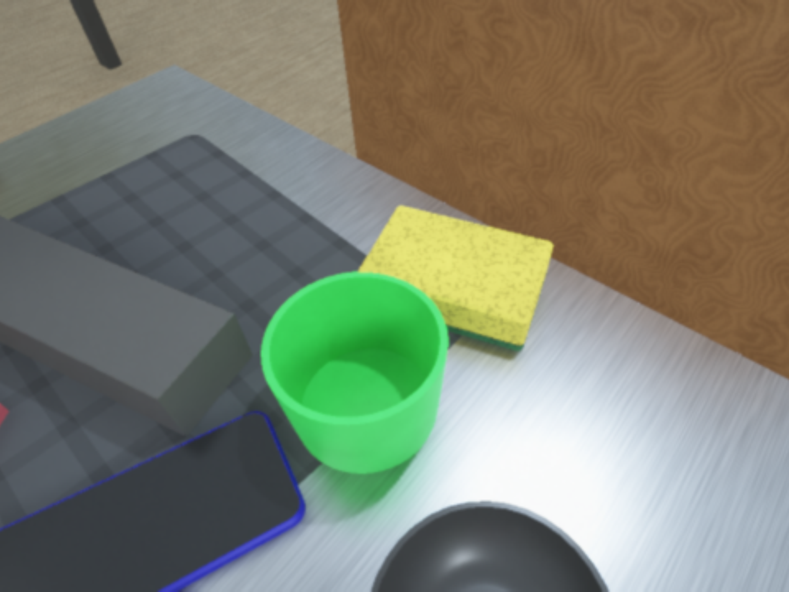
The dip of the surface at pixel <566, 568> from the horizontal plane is 54 deg.
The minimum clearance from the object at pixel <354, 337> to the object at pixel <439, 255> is 2.3 cm.
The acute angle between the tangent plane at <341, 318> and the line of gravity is 4 deg.
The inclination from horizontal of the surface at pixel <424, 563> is 47 deg.
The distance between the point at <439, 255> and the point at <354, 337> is 7.8 cm.
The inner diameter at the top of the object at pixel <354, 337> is 8.6 cm.
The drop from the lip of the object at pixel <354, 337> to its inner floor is 6.4 cm.
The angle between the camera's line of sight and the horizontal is 50 deg.
